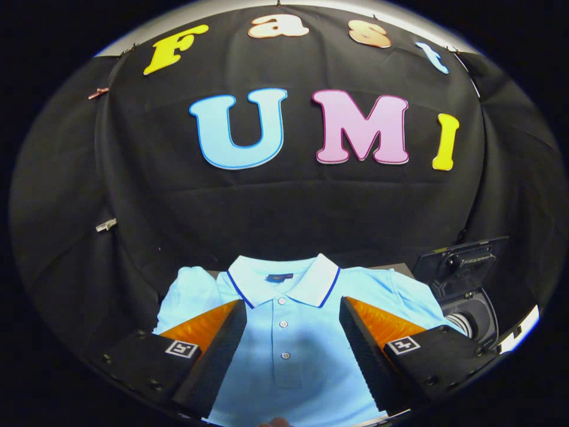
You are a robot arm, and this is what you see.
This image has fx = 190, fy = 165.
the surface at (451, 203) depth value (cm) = 64.9
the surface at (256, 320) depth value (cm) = 18.7
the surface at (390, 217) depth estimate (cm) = 68.2
